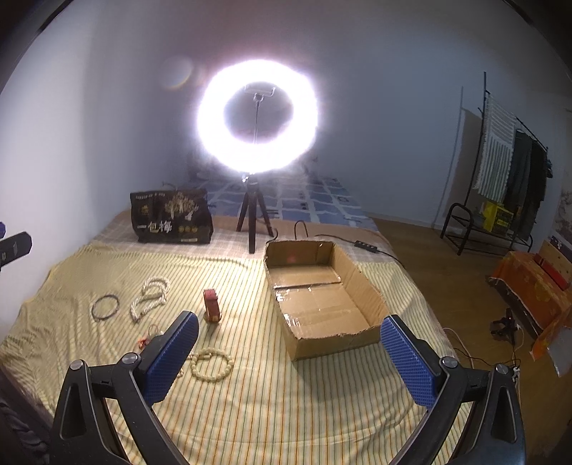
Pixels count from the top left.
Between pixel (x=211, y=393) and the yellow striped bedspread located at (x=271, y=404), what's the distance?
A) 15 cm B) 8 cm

B

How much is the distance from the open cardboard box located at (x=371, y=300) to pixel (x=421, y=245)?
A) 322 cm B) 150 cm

B

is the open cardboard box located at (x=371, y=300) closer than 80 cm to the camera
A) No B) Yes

B

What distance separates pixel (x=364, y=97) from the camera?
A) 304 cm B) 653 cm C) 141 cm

C

